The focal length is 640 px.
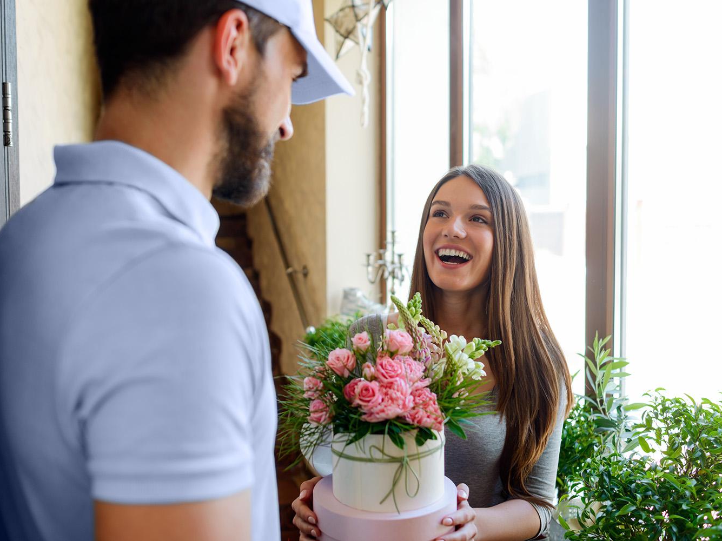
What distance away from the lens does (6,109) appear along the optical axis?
1.28 meters

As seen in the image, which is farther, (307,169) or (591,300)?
(307,169)

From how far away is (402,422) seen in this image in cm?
99

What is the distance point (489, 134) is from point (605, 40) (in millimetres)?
881

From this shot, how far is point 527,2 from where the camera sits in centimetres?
264

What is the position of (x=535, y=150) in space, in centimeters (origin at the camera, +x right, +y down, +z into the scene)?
(71, -49, 261)

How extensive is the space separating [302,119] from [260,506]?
386 cm

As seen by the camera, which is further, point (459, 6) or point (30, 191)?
point (459, 6)

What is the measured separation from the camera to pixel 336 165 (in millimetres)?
3753

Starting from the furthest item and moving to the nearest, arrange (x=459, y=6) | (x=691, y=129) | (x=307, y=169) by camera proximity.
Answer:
1. (x=307, y=169)
2. (x=459, y=6)
3. (x=691, y=129)

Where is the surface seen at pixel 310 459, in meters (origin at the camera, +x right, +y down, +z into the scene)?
(-0.10, 0.36, 1.24)

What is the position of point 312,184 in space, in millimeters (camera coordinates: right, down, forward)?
(-302, -544, 4041)

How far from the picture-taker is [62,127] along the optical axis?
2.89 m

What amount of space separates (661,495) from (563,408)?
395mm

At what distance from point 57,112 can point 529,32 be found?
2.03m

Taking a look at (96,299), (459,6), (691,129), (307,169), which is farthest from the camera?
(307,169)

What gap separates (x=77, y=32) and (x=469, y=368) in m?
3.15

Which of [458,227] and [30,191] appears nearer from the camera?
[458,227]

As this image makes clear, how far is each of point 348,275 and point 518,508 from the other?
2484 mm

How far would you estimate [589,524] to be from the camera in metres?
1.40

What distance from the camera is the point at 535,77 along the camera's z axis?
2.62 m

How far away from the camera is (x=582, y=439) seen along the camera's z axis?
1.78 m

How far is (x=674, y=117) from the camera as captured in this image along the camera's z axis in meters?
1.90
